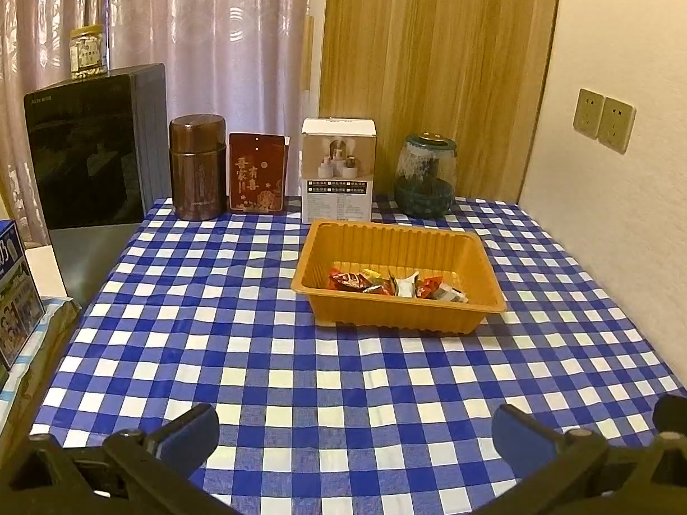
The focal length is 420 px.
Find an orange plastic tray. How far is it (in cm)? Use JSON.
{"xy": [393, 250], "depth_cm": 67.6}
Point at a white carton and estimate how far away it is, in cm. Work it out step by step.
Location: (337, 146)
Edges: (302, 169), (374, 171)
Span in pixels = sqrt((374 - 302)^2 + (171 - 169)^2) = 72 px
Actual span: about 13.1 cm
Depth = focal length * actual span / span in pixels = 420 * 13.1 / 72 = 76.4 cm
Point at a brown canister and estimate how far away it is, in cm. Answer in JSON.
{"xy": [197, 136], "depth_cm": 68.2}
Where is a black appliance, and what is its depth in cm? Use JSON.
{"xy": [97, 134], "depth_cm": 78.8}
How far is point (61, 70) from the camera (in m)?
1.199
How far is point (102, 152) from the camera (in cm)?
81.8
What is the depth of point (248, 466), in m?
0.364
